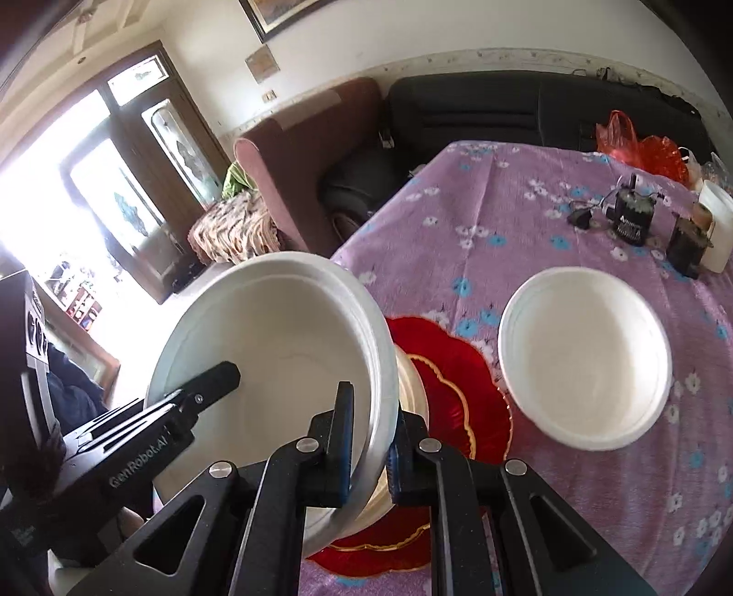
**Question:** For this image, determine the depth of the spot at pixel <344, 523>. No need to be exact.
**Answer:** 74 mm

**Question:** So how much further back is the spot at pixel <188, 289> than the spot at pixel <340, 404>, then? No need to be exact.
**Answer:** 2159 mm

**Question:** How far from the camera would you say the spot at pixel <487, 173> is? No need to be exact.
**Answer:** 407 mm

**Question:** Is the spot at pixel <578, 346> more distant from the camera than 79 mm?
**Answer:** yes

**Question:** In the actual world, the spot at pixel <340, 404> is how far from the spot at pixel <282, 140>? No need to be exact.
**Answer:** 1252 mm

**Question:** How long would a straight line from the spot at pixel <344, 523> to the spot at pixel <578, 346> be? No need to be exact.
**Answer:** 233 mm

